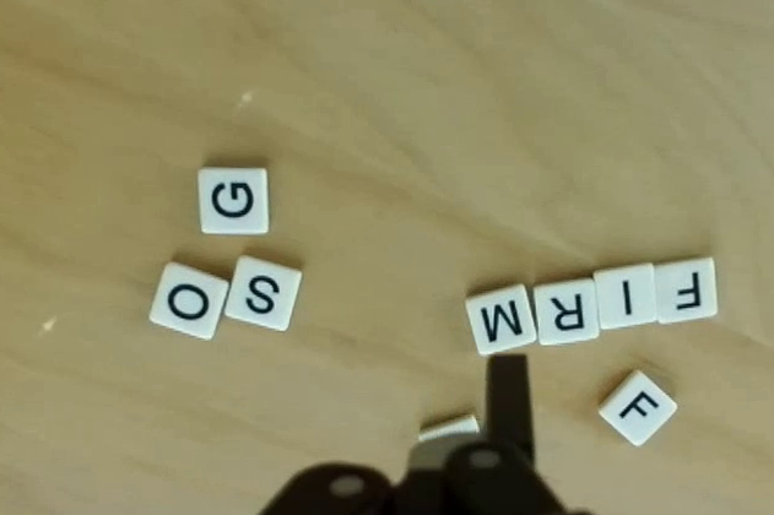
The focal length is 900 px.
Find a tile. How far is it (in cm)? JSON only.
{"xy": [193, 291], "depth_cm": 26.2}
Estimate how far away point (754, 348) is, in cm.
29.0
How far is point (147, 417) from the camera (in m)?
0.276
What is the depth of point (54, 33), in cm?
24.6
